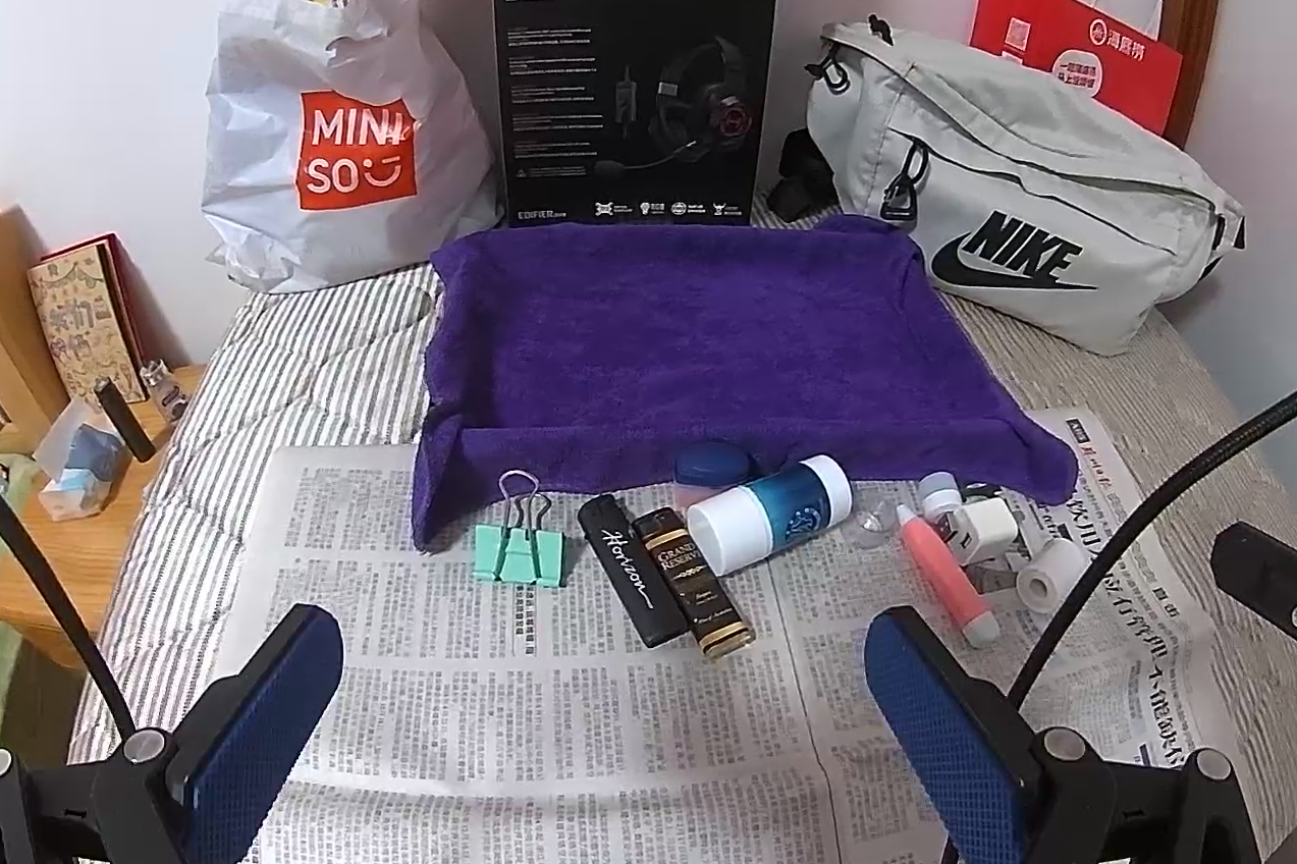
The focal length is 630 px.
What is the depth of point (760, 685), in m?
0.248
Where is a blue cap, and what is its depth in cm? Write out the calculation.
Pixel: (708, 462)
Edge pixels: (674, 465), (752, 465)
Apparent span = 752 − 674 = 78 px
Actual span ≈ 3.7 cm
Distance = focal length × actual span ÷ apparent span = 630 × 3.7 ÷ 78 = 29.9 cm
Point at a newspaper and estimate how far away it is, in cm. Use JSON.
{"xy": [533, 825], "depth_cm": 20.5}
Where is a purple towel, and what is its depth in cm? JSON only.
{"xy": [584, 352], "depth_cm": 39.4}
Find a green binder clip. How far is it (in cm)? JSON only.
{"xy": [516, 549], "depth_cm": 28.3}
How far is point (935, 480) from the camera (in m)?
0.299
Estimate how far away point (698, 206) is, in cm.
50.4
